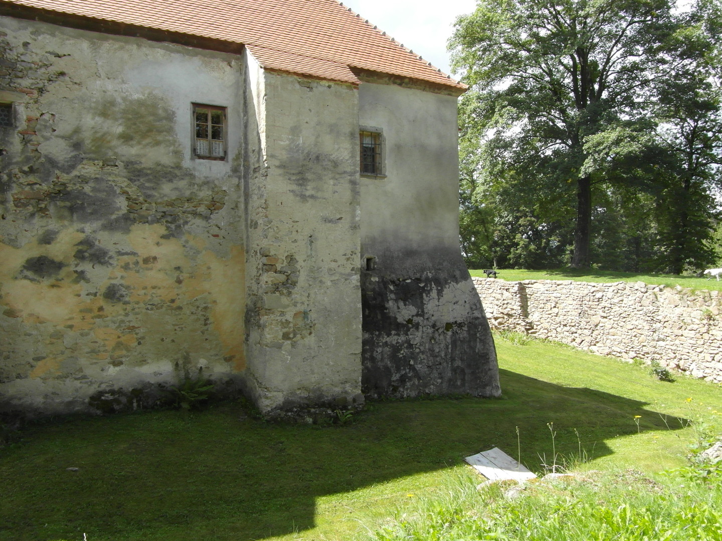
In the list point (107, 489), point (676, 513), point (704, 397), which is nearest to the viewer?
point (676, 513)

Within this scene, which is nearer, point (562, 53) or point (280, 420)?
point (280, 420)

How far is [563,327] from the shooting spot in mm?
16984

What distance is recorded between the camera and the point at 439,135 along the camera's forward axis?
1030 cm

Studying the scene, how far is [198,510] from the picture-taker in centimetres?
561

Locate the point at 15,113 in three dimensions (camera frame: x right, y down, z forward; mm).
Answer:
(-5043, -2296, 7230)

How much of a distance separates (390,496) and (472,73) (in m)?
20.9

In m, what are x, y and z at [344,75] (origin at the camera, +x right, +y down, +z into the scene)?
(-0.28, -3.37, 8.55)

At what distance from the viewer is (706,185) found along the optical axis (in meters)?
20.9

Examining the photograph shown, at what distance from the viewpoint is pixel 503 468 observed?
6941mm

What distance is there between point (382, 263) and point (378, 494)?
4.53m

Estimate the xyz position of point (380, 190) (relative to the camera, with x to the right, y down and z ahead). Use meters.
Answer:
(0.37, -1.55, 9.59)

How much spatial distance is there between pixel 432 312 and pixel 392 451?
3371 millimetres

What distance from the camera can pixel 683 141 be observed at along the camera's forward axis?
20.9m

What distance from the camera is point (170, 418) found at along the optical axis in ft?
24.9

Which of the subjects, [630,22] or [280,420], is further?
[630,22]

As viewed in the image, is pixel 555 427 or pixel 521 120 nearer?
pixel 555 427

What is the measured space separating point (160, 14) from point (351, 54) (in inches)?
137

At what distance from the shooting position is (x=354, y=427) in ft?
25.8

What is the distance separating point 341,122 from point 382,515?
236 inches

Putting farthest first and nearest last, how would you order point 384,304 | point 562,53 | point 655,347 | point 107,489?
point 562,53, point 655,347, point 384,304, point 107,489

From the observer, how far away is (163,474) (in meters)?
6.15

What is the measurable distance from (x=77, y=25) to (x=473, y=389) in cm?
939
